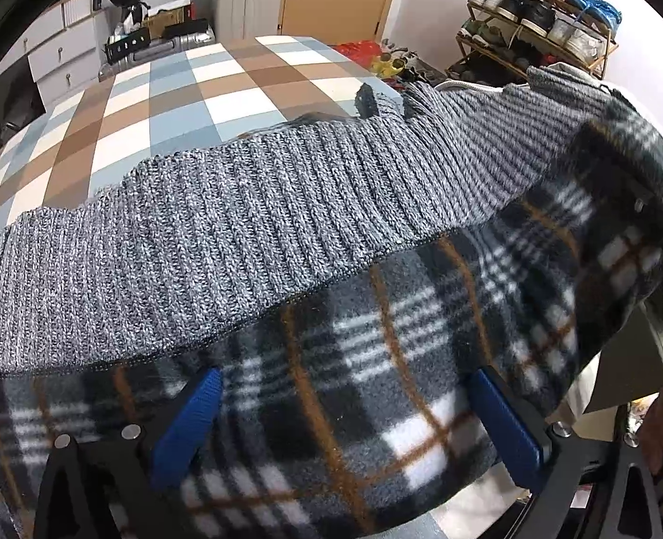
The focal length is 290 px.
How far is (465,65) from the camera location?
3.444 ft

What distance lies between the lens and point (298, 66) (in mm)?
327

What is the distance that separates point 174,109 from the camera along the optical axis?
0.813 feet

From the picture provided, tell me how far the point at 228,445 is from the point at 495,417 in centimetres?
9.4

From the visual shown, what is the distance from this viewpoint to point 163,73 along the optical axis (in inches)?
11.99

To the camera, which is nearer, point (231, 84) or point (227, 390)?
point (227, 390)

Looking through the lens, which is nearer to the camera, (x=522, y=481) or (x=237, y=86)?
(x=522, y=481)

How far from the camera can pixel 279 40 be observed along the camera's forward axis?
1.317ft

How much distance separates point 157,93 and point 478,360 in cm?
41.3

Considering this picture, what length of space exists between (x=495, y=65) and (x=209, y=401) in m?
1.490

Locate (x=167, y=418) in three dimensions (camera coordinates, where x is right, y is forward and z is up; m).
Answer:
(-0.048, 0.068, -0.042)

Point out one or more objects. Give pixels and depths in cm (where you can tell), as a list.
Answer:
- plaid-lined grey garment [300, 229]
- checked bed [196, 91]: 27.1 cm

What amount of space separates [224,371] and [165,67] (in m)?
0.467

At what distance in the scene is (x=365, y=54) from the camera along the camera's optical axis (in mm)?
1254

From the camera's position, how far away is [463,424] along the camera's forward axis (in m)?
0.096

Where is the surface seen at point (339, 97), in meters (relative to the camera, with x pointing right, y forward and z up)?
(0.007, 0.277, 0.185)

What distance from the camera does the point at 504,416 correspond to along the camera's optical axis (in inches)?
2.86
